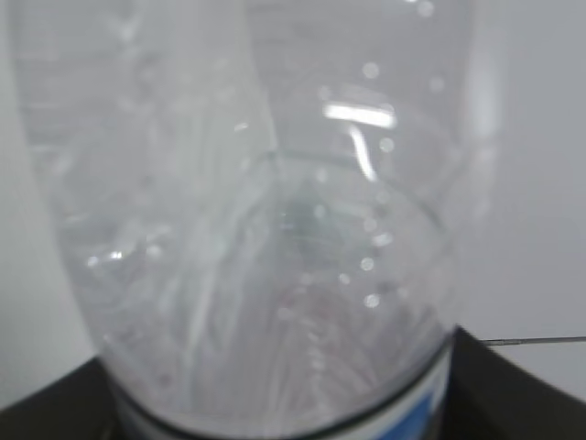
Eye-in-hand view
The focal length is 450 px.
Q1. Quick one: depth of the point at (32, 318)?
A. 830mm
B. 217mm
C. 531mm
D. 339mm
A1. B.

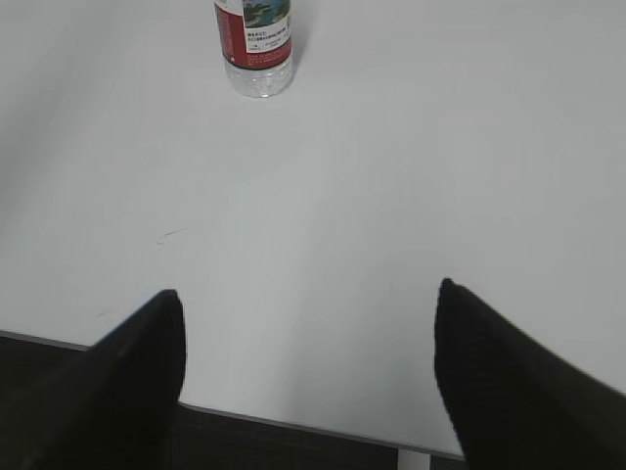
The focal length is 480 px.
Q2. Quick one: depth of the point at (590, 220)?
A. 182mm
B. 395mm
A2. B.

